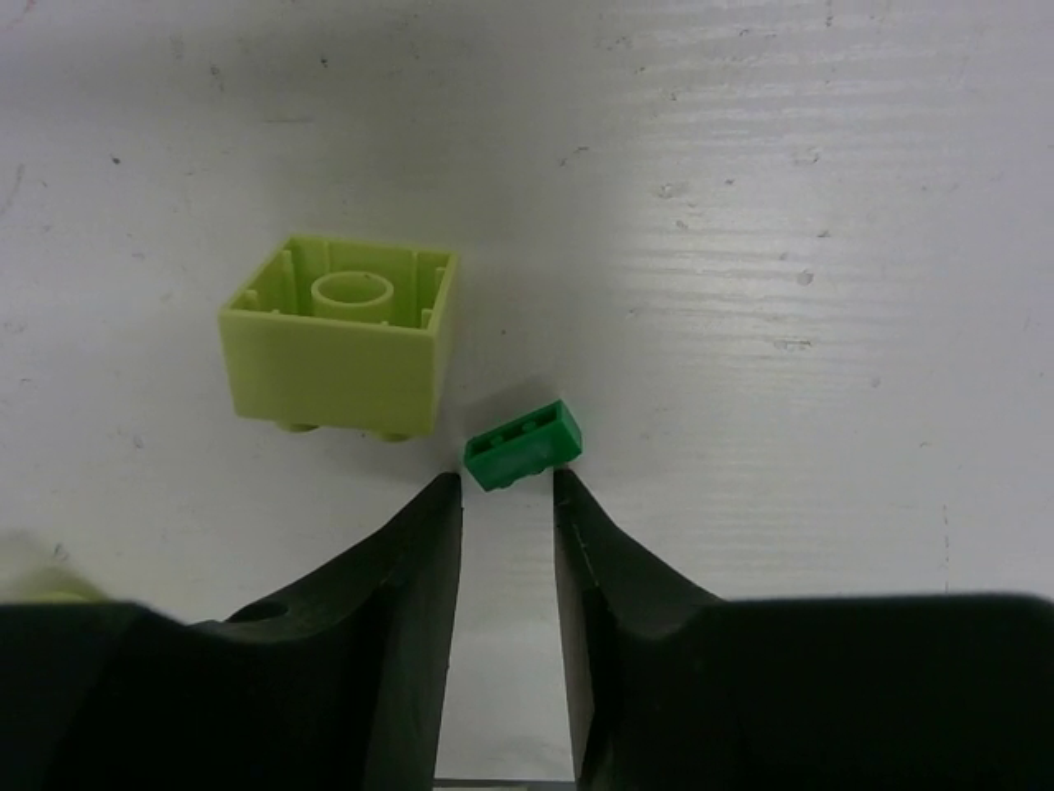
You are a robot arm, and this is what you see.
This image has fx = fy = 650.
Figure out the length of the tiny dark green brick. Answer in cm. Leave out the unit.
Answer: 2.6
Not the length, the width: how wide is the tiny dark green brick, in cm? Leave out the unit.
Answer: 1.3
